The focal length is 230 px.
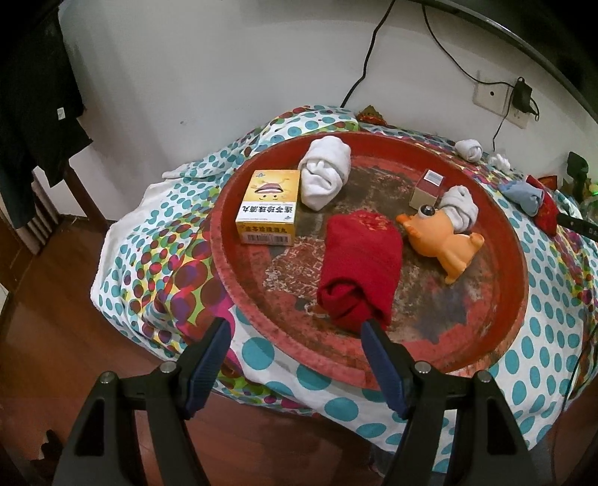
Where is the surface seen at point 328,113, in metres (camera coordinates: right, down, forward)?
(0.064, -0.276, 0.374)

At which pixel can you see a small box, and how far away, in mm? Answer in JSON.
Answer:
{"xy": [428, 187], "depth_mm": 217}

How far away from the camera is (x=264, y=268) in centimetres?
19.3

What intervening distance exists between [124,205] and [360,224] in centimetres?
117.8

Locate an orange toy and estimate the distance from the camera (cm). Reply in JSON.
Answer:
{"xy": [443, 239], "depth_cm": 16.2}

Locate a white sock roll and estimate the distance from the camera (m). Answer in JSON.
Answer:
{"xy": [324, 170], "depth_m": 0.214}

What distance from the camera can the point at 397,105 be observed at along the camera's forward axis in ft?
1.221

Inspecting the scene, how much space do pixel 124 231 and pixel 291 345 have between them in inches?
20.00

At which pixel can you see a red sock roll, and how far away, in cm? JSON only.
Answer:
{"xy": [357, 269], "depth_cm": 12.9}

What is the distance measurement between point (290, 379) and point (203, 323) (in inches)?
3.10

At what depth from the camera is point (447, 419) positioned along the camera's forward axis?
0.365 ft

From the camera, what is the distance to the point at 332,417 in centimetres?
13.2

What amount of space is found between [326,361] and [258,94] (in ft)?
1.790

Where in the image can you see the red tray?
[239, 284]

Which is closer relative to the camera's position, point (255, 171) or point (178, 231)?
point (255, 171)

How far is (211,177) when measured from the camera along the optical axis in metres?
0.526

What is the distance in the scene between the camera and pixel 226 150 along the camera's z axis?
53.5 cm

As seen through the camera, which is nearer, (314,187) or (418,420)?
(418,420)

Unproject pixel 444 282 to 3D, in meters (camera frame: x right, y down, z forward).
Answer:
(0.136, 0.022, 0.177)

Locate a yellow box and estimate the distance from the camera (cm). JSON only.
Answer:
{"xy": [267, 209], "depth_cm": 19.4}

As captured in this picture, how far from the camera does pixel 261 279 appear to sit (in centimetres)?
18.6

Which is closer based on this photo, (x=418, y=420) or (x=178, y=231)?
(x=418, y=420)

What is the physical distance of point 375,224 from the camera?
16.5 centimetres
